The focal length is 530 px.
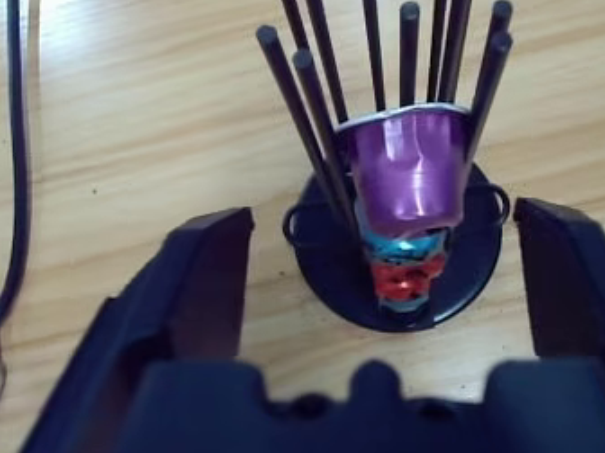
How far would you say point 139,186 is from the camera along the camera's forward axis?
1.042 ft

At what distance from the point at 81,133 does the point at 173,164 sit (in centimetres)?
6.0

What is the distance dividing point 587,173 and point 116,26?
0.968 ft

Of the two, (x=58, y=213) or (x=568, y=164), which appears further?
(x=58, y=213)

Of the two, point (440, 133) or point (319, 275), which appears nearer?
point (440, 133)

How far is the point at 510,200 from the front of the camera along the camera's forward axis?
28.1cm

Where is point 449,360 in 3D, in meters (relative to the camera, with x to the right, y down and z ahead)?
(0.074, 0.068, 0.264)

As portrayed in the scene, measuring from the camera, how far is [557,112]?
0.290 m

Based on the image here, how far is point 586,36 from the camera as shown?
0.300 m

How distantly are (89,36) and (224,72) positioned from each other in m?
0.090

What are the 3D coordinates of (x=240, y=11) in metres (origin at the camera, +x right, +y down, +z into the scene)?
(-0.037, -0.132, 0.340)

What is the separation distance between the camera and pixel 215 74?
330 millimetres

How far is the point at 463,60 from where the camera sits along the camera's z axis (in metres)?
0.308

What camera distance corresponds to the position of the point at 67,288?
1.010ft

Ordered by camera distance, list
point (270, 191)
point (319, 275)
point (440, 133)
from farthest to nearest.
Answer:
point (270, 191) > point (319, 275) > point (440, 133)

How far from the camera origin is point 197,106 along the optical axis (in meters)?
0.326

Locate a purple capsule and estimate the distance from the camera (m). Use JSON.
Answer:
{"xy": [407, 166], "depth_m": 0.117}

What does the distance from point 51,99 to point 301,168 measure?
0.158 meters
